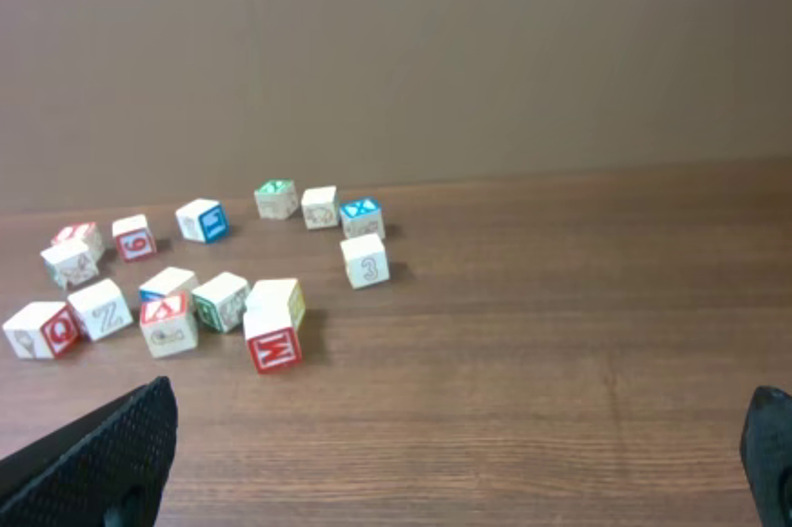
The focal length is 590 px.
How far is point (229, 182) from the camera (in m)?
0.651
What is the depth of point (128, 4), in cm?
56.7
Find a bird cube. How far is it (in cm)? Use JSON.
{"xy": [99, 306], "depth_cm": 42.9}
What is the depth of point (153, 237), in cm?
58.4
